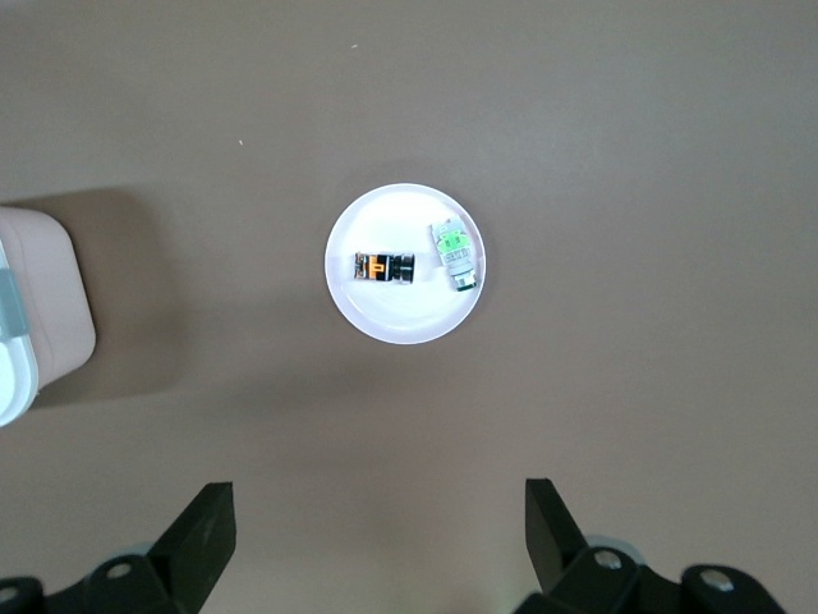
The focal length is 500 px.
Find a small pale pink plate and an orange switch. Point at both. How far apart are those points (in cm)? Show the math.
Small pale pink plate: pixel (403, 322), depth ≈ 59.0 cm
Orange switch: pixel (384, 269), depth ≈ 54.9 cm
Offset across the image ≈ 6.4 cm
Depth offset = 59.0 - 54.9 = 4.1 cm
Distance = sqrt(offset across the image^2 + depth offset^2) = sqrt(6.4^2 + 4.1^2) = 7.6 cm
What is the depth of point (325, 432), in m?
0.63
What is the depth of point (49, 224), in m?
0.55
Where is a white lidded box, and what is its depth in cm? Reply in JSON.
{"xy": [40, 307], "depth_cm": 50.0}
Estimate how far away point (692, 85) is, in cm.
53.3
